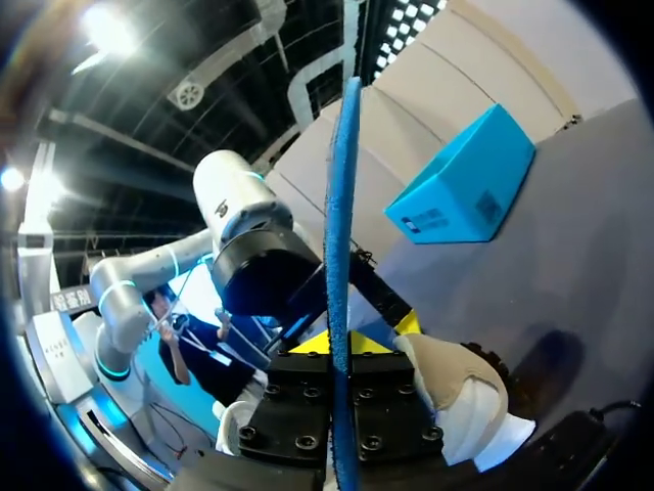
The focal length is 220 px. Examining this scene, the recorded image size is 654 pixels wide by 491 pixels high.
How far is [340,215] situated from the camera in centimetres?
7.6

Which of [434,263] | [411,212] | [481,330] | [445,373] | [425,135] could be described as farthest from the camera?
[425,135]

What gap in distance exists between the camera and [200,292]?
5.170 feet

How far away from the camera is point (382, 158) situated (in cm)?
168.8

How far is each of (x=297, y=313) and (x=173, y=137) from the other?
487.9 centimetres

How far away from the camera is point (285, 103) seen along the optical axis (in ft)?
13.536

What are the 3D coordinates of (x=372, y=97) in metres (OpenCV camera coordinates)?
(0.316, -1.592, 1.796)

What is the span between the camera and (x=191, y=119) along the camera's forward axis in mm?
2873

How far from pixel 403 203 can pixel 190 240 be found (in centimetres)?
60.8

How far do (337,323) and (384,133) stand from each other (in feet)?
6.670

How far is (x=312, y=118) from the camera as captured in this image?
4.791 m

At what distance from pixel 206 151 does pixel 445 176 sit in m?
5.209

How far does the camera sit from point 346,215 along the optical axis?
77 mm

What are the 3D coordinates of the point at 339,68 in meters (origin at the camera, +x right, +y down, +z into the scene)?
(-0.050, -4.406, 3.770)

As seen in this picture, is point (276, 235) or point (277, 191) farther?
point (277, 191)

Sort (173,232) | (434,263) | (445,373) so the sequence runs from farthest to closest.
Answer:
(173,232)
(434,263)
(445,373)

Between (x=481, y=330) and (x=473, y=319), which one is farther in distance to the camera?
(x=473, y=319)

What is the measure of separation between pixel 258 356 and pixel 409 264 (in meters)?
1.715

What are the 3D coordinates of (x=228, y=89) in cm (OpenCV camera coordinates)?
(-224.0, -320.3, 289.8)

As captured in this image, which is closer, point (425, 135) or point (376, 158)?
point (376, 158)

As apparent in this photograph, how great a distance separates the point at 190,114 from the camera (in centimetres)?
276.5

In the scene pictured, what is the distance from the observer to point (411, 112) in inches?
71.67

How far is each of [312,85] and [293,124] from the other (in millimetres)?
1201
